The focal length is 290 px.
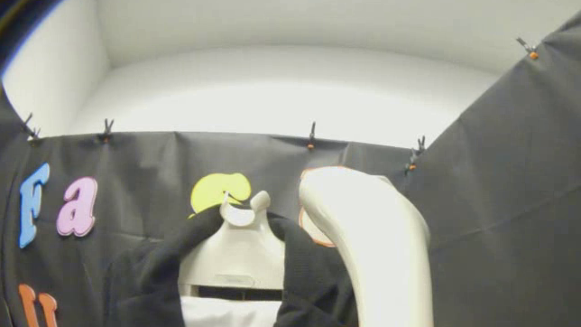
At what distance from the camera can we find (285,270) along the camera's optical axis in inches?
11.31

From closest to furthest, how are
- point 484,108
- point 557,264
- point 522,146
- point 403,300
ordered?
point 403,300 < point 557,264 < point 522,146 < point 484,108

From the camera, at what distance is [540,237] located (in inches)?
13.01

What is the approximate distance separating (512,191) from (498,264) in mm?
172

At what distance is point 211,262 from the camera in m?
0.318

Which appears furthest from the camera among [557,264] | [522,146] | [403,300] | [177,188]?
[177,188]

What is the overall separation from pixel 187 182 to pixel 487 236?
83.3 centimetres

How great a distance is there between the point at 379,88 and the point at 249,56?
3.604 ft

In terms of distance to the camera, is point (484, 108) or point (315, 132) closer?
point (484, 108)

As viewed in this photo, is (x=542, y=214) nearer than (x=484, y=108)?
Yes

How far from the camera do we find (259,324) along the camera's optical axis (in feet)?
0.828

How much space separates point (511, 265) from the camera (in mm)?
376

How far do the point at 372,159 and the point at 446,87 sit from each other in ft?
5.343

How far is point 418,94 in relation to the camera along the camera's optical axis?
2023 mm

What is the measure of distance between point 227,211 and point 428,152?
2.436ft

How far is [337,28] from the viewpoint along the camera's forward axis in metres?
2.072

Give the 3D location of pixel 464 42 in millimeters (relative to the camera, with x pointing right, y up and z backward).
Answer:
(1261, 1245, -1909)

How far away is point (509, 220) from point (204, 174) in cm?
83.1

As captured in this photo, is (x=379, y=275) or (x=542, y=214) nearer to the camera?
(x=379, y=275)

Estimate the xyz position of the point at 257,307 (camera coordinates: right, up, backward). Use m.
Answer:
(-0.046, -0.162, -0.267)

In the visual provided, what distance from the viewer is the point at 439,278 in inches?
23.96

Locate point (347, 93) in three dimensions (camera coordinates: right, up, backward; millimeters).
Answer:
(363, 566, -1973)

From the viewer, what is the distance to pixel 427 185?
0.823 m
